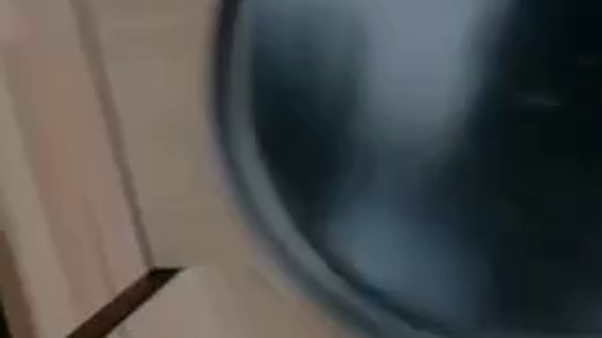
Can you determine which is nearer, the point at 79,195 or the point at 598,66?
the point at 598,66

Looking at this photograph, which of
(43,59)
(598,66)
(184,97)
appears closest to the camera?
(598,66)

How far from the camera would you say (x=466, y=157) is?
7.5cm

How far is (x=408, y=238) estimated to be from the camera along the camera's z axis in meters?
0.08

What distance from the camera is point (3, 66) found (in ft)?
0.85

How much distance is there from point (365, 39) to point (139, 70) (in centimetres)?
12.9

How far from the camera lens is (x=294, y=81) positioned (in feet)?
0.26

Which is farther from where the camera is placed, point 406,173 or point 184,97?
point 184,97

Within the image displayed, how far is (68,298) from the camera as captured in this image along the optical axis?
0.28 meters

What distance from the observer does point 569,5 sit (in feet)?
0.23

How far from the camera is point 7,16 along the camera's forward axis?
9.92 inches

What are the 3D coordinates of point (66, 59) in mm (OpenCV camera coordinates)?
(-83, -39, 248)

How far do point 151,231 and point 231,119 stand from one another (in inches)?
5.37

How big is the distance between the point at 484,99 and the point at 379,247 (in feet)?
0.06

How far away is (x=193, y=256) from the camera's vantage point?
208mm

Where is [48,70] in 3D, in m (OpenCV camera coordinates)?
(-0.091, -0.036, 0.252)

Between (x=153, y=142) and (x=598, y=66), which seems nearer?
(x=598, y=66)

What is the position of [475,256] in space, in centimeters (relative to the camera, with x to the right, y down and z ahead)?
(1.7, 0.9, 7.7)

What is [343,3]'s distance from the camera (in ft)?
0.25

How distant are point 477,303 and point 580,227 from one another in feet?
0.04

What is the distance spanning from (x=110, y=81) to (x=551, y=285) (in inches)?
5.85

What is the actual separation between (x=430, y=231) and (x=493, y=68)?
1.7 cm

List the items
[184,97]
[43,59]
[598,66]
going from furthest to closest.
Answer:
[43,59]
[184,97]
[598,66]
